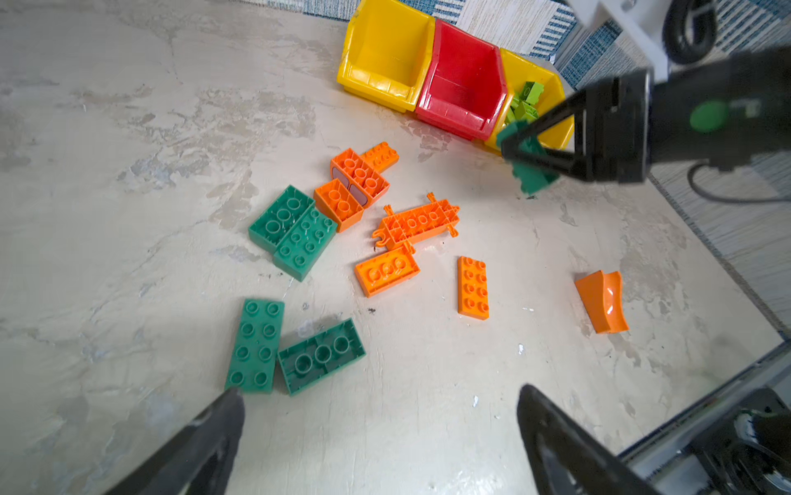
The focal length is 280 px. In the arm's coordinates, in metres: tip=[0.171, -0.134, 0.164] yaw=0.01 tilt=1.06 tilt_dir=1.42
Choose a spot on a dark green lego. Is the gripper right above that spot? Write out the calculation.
Dark green lego: pixel (311, 359)
Where the gripper would land: (322, 417)
Offset right in the picture ~ -0.015 m
Offset up in the picture ~ 0.035 m
Picture right, in the arm's axes = (cos(yaw), sin(yaw)) = (cos(0.01), sin(0.01)) = (1.000, 0.010)
Picture up, in the arm's axes = (-sin(yaw), cos(yaw)) = (-0.010, 1.000)
Move = offset right * picture right + offset up * picture up = -0.015 * (1.000, 0.010) + 0.035 * (-0.010, 1.000) = (-0.015, 0.035) m
Target = tip + move = (0.171, -0.134) + (-0.015, 0.035) = (0.156, -0.099) m
Length of the move = sqrt((-0.015)**2 + 0.035**2) = 0.038 m
Lined up (within 0.02 m)? 0.038 >= 0.02, so no
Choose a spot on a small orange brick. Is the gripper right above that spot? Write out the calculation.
Small orange brick: pixel (473, 293)
Where the gripper would land: (322, 417)
Offset right in the picture ~ 0.153 m
Offset up in the picture ~ 0.108 m
Picture right, in the arm's axes = (cos(yaw), sin(yaw)) = (cos(0.01), sin(0.01)) = (1.000, 0.010)
Picture up, in the arm's axes = (-sin(yaw), cos(yaw)) = (-0.010, 1.000)
Move = offset right * picture right + offset up * picture up = 0.153 * (1.000, 0.010) + 0.108 * (-0.010, 1.000) = (0.152, 0.110) m
Target = tip + move = (0.171, -0.134) + (0.152, 0.110) = (0.323, -0.024) m
Length of the move = sqrt(0.152**2 + 0.110**2) = 0.188 m
Lined up (within 0.02 m)? 0.188 >= 0.02, so no
